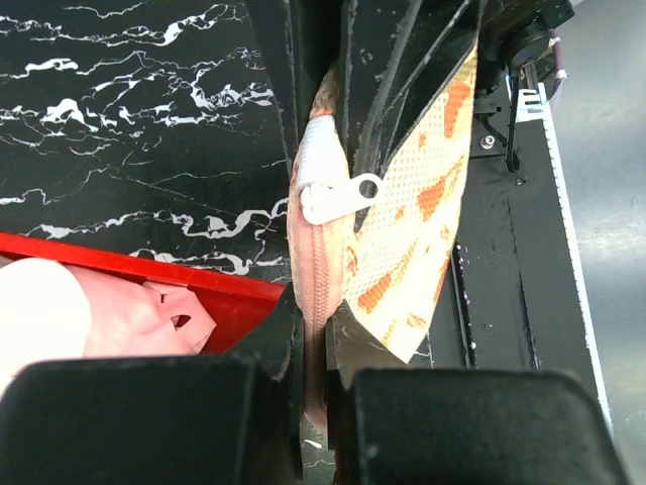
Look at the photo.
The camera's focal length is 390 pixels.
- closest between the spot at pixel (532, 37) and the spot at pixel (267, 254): the spot at pixel (532, 37)
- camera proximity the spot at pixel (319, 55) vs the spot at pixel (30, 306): the spot at pixel (319, 55)
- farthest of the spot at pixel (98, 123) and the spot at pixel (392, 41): the spot at pixel (98, 123)
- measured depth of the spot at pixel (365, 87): 4 inches
